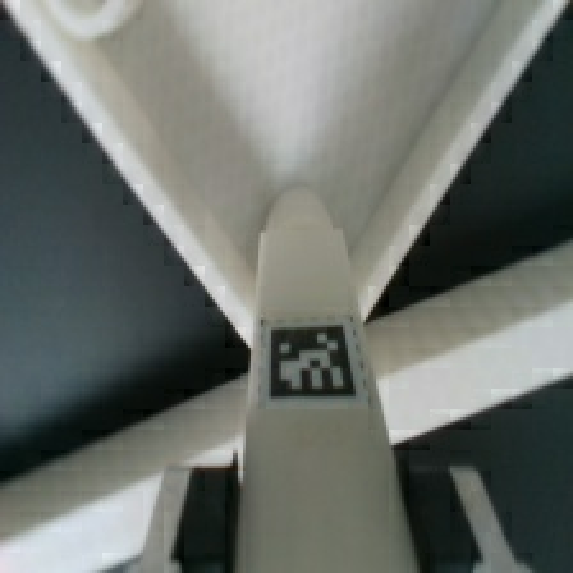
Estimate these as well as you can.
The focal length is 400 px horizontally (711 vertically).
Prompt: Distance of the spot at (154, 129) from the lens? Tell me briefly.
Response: Approximately 6.9 inches.

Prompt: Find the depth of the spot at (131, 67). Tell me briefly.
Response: Maybe 6.6 inches.

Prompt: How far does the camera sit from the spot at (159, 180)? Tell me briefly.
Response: Around 6.4 inches.

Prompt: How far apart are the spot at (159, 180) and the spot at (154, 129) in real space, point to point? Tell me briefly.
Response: Around 0.8 inches.

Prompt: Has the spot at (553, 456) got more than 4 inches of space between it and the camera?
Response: Yes.

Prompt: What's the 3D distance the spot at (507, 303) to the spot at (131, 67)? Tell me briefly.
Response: About 6.7 inches, straight-line.

